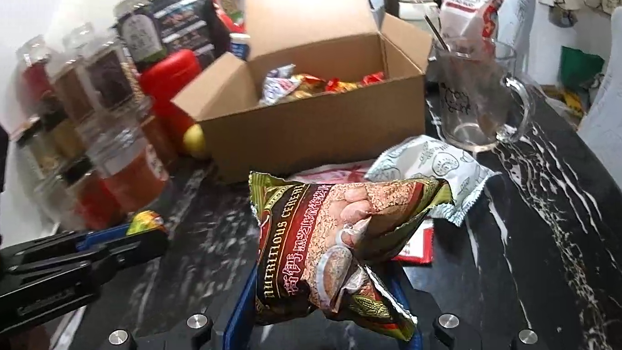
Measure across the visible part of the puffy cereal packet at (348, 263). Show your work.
Actual span ~ 4.8 cm
Opposite edges: (347, 320), (351, 183)
Span in pixels = sqrt((351 - 347)**2 + (320 - 183)**2) = 137 px
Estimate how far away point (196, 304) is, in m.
0.20
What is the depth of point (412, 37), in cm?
26.7
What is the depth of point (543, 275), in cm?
15.3
